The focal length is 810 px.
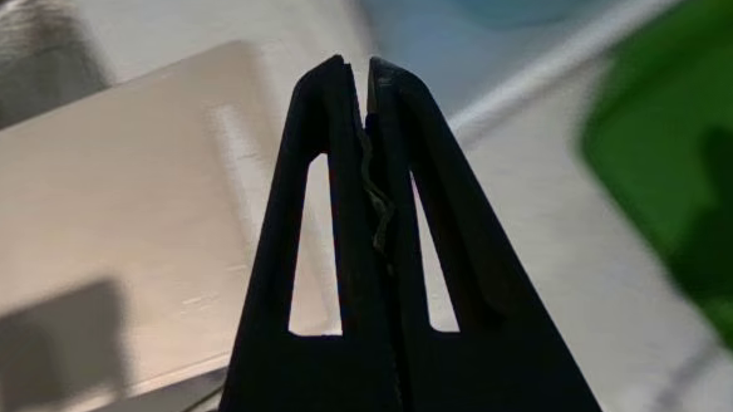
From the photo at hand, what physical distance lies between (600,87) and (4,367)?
20.36 inches

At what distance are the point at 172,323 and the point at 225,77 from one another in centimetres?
20.7

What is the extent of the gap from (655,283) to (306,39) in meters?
0.321

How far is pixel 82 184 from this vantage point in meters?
0.669

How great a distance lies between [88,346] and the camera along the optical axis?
0.642 metres

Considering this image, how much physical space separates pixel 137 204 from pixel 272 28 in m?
0.187

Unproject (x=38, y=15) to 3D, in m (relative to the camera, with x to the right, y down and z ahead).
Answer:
(-0.399, -0.229, 0.929)

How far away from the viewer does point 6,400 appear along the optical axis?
635mm

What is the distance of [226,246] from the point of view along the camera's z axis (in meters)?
0.646

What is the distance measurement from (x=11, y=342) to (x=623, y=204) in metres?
0.485

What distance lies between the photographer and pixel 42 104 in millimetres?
903

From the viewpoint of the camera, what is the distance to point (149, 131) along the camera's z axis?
672 mm

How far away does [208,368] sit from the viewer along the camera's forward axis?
0.624 metres

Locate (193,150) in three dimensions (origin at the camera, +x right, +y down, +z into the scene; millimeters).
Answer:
(-144, -46, 664)

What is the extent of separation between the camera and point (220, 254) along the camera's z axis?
0.646 metres

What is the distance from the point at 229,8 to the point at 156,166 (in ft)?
0.497

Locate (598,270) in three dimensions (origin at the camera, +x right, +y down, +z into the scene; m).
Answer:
(0.160, 0.044, 0.590)

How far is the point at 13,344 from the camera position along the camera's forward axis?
646mm
